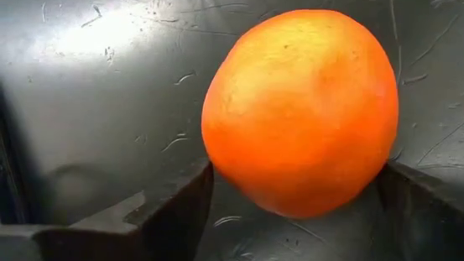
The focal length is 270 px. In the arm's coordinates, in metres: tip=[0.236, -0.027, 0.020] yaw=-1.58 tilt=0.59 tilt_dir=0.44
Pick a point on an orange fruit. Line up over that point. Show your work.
Orange fruit: at (300, 109)
Going straight down, the gripper lands at: (296, 169)
Gap right in the picture ≈ 0.008 m
Gap up in the picture ≈ 0.018 m
Picture right, in the arm's axes = (cos(yaw), sin(yaw)) = (cos(-1.58), sin(-1.58)) = (-0.009, -1.000)
Picture up, in the arm's axes = (-sin(yaw), cos(yaw)) = (1.000, -0.009)
Move = gap right * picture right + gap up * picture up = 0.008 * (-0.009, -1.000) + 0.018 * (1.000, -0.009) = (0.018, -0.008) m
Target = tip + move = (0.236, -0.027) + (0.018, -0.008) = (0.254, -0.035) m
Distance to move = sqrt(0.018^2 + (-0.008)^2) = 0.01970 m
Lined up already (within 0.02 m)? 0.01970 < 0.02, so yes
